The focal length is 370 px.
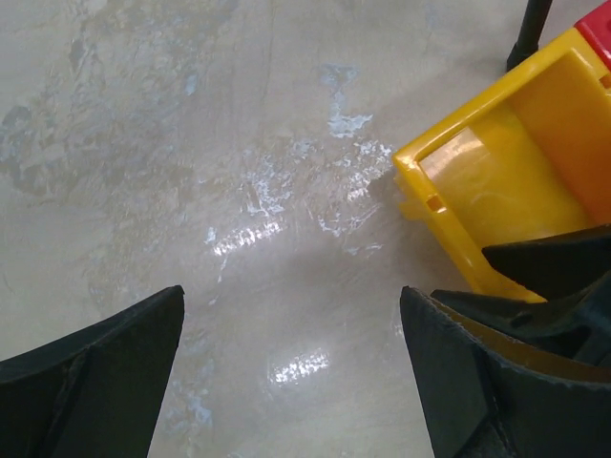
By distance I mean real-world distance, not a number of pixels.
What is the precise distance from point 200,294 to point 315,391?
116mm

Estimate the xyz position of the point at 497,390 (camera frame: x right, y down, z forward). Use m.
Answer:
(0.037, 0.032, 0.073)

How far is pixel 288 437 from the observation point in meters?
0.29

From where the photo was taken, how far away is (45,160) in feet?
0.97

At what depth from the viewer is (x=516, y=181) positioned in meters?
0.27

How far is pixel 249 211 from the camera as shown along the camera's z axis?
28.6cm

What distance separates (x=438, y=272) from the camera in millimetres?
278

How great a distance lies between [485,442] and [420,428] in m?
0.23

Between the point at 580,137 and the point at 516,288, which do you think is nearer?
the point at 516,288

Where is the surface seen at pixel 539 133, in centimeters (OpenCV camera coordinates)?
(16.3, -7.1, 26.3)

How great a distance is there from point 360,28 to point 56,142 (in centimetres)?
25.6

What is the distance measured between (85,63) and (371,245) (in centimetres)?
26.8

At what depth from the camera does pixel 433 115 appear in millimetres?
276

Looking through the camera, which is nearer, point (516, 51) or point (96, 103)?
point (516, 51)

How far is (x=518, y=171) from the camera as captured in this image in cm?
27.1

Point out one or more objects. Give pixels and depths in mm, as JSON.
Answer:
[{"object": "yellow bin", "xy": [516, 182], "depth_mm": 272}]

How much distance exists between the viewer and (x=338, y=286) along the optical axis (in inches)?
11.12

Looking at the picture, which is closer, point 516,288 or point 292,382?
point 516,288
